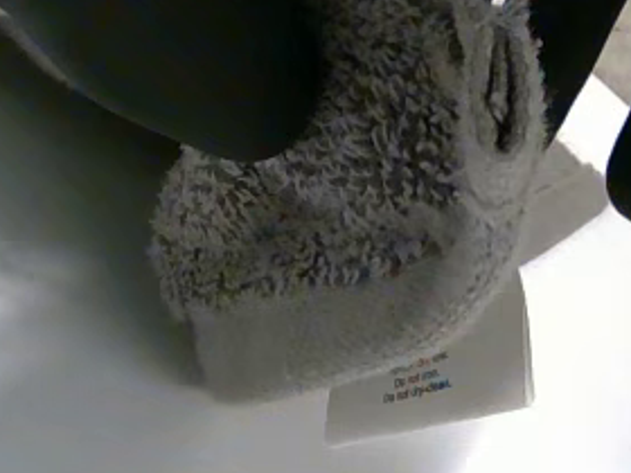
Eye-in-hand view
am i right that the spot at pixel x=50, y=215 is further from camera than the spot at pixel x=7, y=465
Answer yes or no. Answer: Yes
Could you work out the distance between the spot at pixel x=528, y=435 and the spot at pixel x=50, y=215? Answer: 5 inches
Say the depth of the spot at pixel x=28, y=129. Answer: 8 inches
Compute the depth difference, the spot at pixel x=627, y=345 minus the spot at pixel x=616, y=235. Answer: -3 inches
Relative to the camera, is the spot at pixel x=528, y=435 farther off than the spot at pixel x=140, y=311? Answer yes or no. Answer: Yes
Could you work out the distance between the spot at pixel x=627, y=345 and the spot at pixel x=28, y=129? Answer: 8 inches
